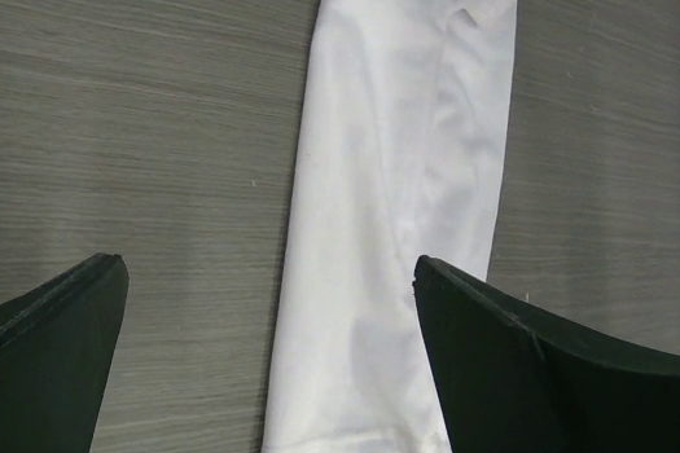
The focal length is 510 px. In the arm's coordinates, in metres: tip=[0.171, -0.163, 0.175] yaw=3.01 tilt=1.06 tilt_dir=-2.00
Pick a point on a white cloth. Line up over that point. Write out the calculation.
White cloth: at (404, 130)
Spot straight below the gripper: (137, 269)
Offset right in the picture ≈ 0.200 m
Offset up in the picture ≈ 0.106 m
Picture right, in the arm's axes = (cos(yaw), sin(yaw)) = (cos(3.01), sin(3.01)) = (-0.991, 0.131)
Picture up, in the arm's axes = (-sin(yaw), cos(yaw)) = (-0.131, -0.991)
Move = offset right × picture right + offset up × picture up = 0.200 × (-0.991, 0.131) + 0.106 × (-0.131, -0.991) = (-0.212, -0.079) m
Target = tip + move = (0.171, -0.163) + (-0.212, -0.079) = (-0.041, -0.242) m
Length of the move = √((-0.212)² + (-0.079)²) = 0.226 m
Already lined up (within 0.02 m)? 0.226 ≥ 0.02, so no
